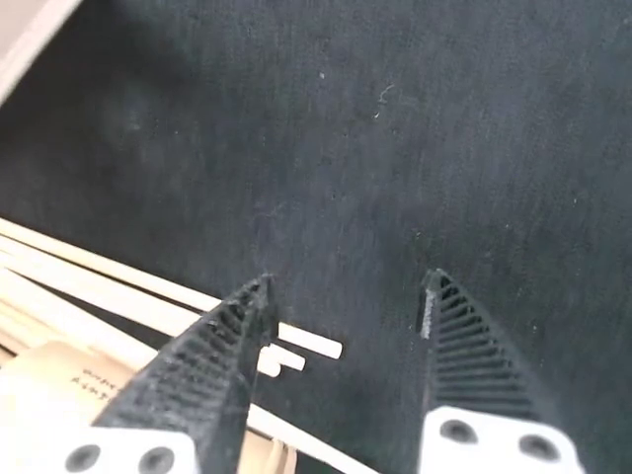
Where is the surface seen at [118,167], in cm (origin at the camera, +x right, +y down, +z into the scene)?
(-8.0, -2.6, 18.6)

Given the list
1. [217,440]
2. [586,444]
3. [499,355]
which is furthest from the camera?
[586,444]

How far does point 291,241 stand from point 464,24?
0.116 metres

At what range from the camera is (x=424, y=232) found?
0.184 m

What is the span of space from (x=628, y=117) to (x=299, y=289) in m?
0.153

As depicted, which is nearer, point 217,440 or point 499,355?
point 217,440

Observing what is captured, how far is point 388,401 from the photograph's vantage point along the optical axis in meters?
0.182

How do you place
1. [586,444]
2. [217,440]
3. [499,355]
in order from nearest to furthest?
[217,440] < [499,355] < [586,444]

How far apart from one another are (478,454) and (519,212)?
12.9cm

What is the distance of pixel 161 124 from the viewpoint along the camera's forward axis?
7.37 inches

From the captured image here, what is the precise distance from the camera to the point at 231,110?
18.7cm

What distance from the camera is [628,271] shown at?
0.182 m

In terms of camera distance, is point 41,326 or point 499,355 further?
point 41,326

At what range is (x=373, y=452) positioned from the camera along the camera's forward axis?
18.1 cm

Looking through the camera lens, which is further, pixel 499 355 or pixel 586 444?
pixel 586 444

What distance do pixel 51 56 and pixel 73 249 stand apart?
0.082m

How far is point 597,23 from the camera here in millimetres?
187

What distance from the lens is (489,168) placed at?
7.28 inches

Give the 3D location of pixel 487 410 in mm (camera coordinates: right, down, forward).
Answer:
(35, 35, 88)

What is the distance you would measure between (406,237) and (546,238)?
0.057m

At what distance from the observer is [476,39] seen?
187mm

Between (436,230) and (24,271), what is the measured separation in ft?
0.553

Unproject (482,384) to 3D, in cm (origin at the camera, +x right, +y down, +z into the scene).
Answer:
(3.6, 3.2, 9.5)
